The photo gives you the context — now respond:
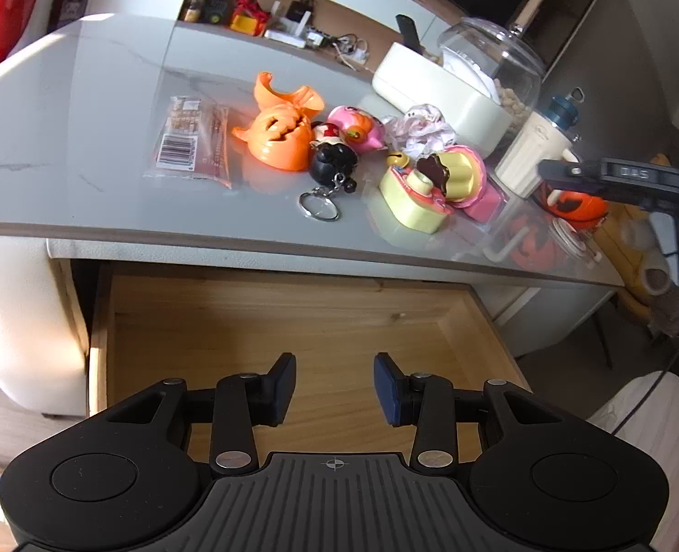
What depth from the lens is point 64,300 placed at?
0.437 ft

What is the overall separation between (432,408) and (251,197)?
0.13 meters

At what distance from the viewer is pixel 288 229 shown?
0.16 meters

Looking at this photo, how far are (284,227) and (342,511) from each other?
134 mm

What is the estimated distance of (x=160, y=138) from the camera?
0.545ft

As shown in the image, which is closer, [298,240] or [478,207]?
[298,240]

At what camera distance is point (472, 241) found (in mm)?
258

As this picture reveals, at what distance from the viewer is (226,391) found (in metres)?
0.09

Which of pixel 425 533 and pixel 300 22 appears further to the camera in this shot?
pixel 300 22

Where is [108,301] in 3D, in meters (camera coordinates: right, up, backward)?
(-0.157, -0.017, -0.192)

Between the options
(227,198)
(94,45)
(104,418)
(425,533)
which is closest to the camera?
(425,533)

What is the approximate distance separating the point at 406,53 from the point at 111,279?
50.7 centimetres

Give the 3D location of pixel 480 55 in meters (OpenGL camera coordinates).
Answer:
(0.274, 0.425, -0.513)

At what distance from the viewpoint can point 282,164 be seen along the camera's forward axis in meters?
0.19

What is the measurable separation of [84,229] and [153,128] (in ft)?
0.31

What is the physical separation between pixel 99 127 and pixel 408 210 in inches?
7.98

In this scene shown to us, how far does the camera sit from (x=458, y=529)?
4.1cm

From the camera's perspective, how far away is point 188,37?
0.35m

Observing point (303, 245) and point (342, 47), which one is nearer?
point (303, 245)

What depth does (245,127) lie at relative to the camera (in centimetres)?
21.6

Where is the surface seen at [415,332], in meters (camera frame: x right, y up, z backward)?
(0.093, -0.068, -0.402)

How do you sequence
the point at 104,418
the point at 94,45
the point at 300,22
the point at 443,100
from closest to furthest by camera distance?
the point at 104,418 < the point at 94,45 < the point at 443,100 < the point at 300,22

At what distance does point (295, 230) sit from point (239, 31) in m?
1.53
